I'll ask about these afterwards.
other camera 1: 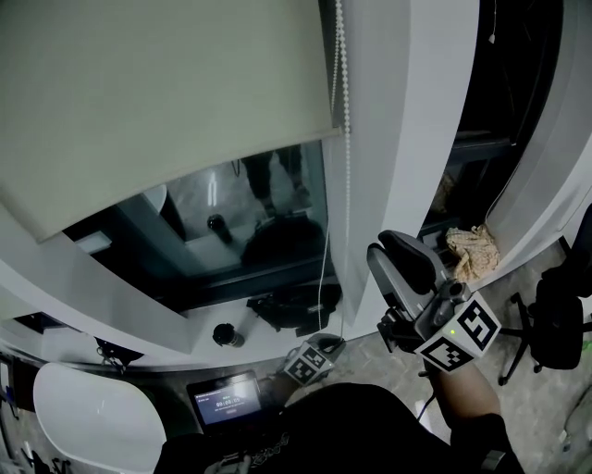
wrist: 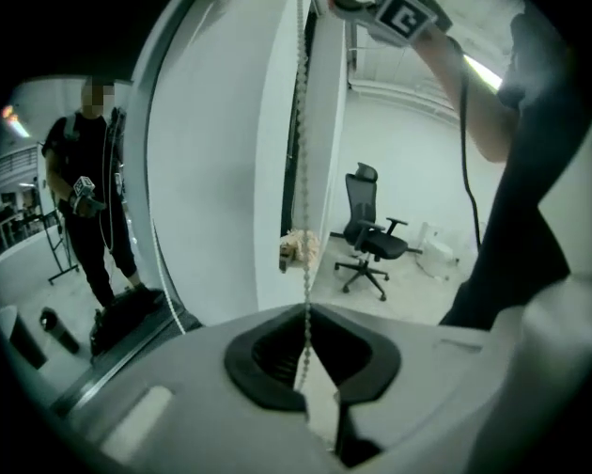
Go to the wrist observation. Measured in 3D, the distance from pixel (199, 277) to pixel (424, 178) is 285.0 centimeters.
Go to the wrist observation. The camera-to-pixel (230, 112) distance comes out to 13.7 centimeters.
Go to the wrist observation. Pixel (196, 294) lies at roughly 32.2 centimeters from the camera.
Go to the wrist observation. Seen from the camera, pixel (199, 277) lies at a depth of 28.1 centimeters.
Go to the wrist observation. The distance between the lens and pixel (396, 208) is 198.3 centimeters.
